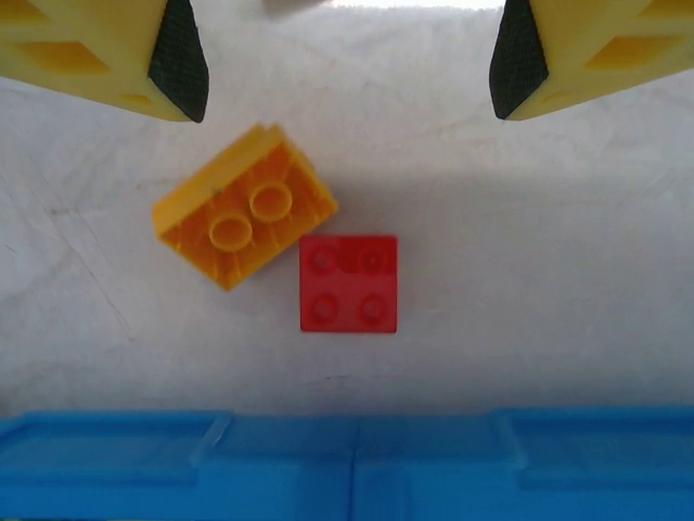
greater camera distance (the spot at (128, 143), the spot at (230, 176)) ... The spot at (128, 143).
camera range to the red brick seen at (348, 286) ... 0.14 metres.
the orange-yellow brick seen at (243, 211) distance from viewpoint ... 0.13 metres.
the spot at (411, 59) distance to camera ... 0.15 metres.
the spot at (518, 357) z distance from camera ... 0.15 metres.
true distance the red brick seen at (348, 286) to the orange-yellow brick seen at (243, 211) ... 0.04 metres.
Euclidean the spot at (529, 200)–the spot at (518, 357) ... 0.06 metres.
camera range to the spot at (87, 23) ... 0.05 metres.
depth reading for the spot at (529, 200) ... 0.15 metres.
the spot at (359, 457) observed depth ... 0.11 metres.
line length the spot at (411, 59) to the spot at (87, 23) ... 0.12 metres.
